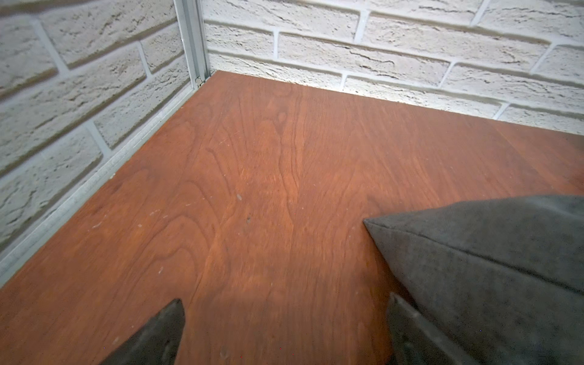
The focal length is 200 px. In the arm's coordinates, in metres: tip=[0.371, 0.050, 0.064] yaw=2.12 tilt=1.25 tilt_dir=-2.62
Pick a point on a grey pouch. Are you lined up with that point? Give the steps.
Grey pouch: pixel (489, 269)
Spot straight below the gripper: (280, 332)
Error right in the picture: about 0.086 m
Error up in the picture: about 0.007 m
Picture right, in the arm's axes = (cos(yaw), sin(yaw)) = (cos(2.12), sin(2.12)) = (-0.522, 0.853)
Picture up, in the arm's axes = (-sin(yaw), cos(yaw)) = (-0.853, -0.522)
Move = error right * picture right + error up * picture up = 0.086 * (-0.522, 0.853) + 0.007 * (-0.853, -0.522) = (-0.051, 0.070) m
Goal = tip + move = (0.371, 0.050) + (-0.051, 0.070) = (0.320, 0.120) m
Length of the move = sqrt((-0.051)^2 + 0.070^2) = 0.087 m
Lined up (within 0.02 m)? 0.087 >= 0.02, so no
